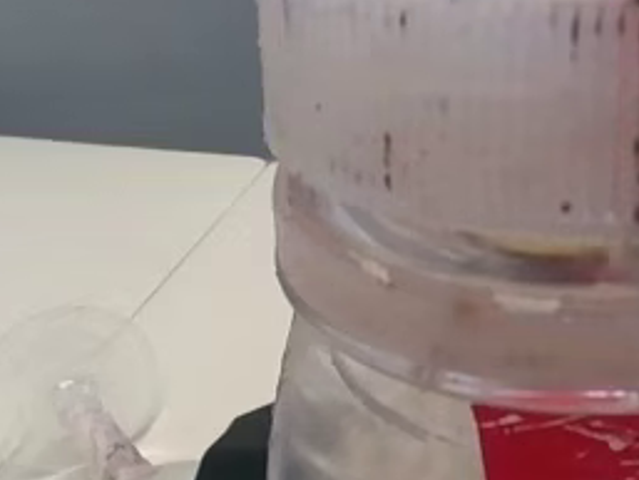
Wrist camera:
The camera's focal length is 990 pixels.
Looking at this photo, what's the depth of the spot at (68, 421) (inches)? 13.7 inches
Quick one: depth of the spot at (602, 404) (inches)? 2.2 inches
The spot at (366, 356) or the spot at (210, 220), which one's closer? the spot at (366, 356)
